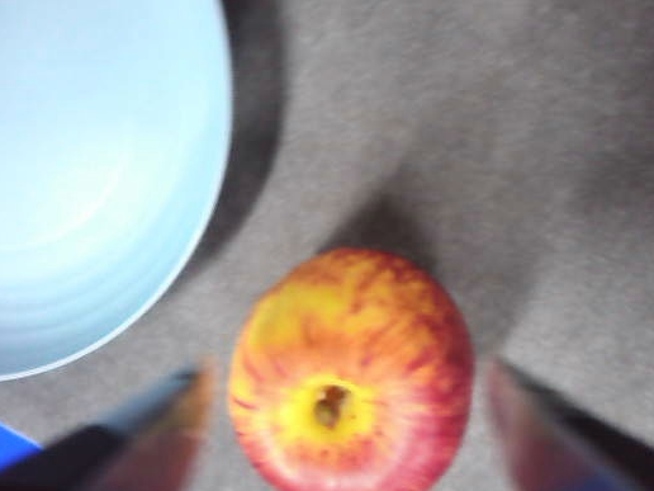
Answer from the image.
From the camera's viewpoint, is the apple seen at (352, 381) closer in than the spot at pixel (445, 249)? -> Yes.
Checking: how far is the spot at pixel (465, 126) from my camera right now? Measure in cm. -> About 18.9 cm.
depth of the spot at pixel (280, 124)
Measure in cm. -> About 19.8 cm.
Determine the distance from the apple seen at (352, 381) to the spot at pixel (445, 249). Measure in cm. -> About 7.9 cm.
Estimate how far from the lens the spot at pixel (489, 151) is. Measure in cm. -> About 19.0 cm.
Work out how far the spot at pixel (94, 112) is from the camera's viewpoint. Measure in cm. -> About 20.3 cm.
What's the camera's distance to the spot at pixel (522, 43)? Measure in cm. -> About 18.3 cm.
